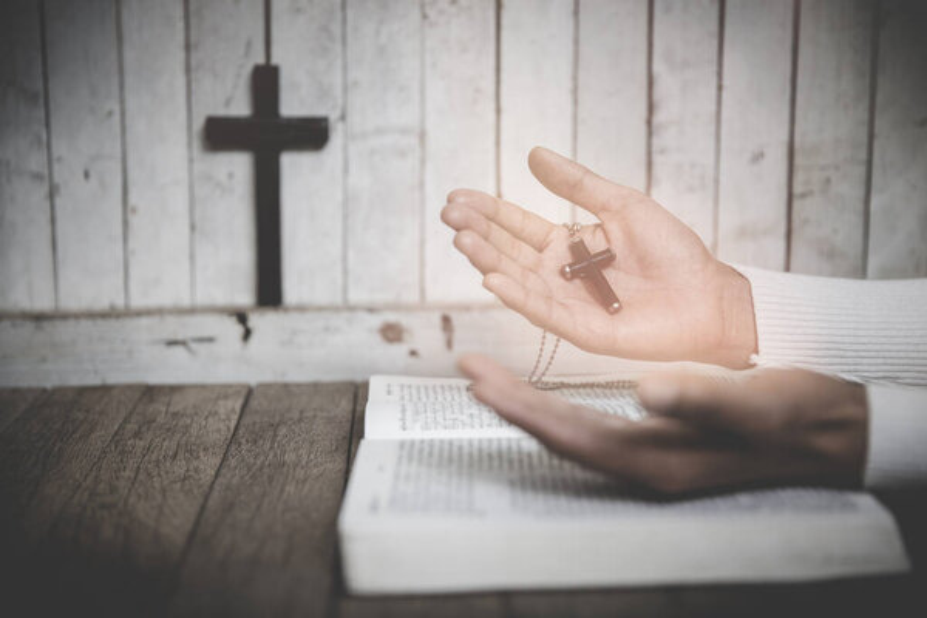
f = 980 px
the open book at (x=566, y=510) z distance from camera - 0.394 meters
